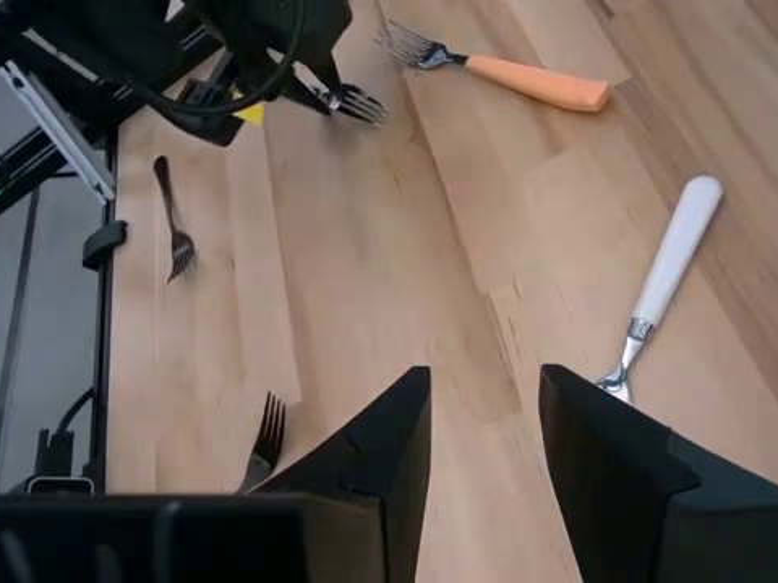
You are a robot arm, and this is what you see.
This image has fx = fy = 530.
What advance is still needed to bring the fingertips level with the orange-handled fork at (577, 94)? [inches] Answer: 9.6 in
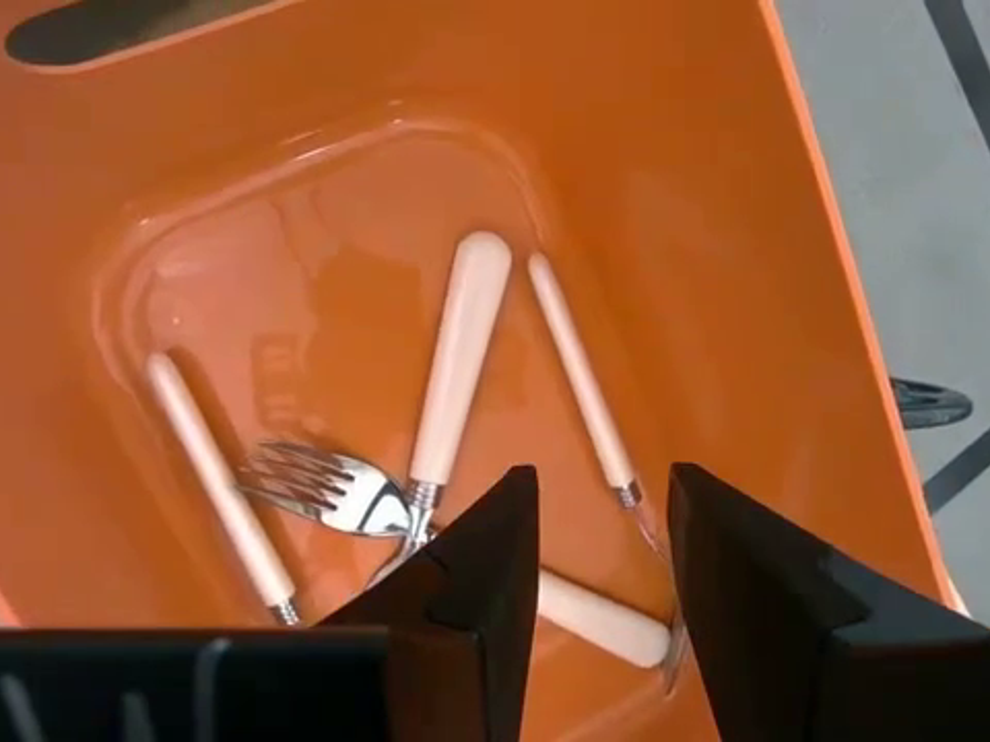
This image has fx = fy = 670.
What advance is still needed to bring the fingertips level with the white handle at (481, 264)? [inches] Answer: 5.0 in
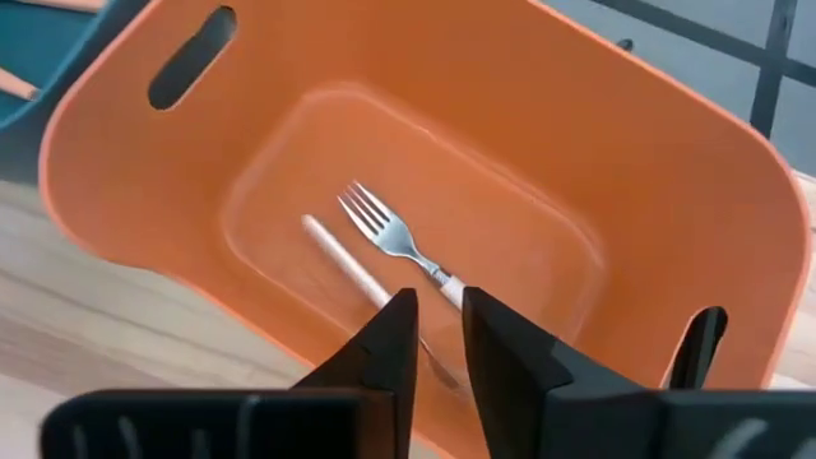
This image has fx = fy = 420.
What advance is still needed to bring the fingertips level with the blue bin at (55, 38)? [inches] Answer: 8.7 in
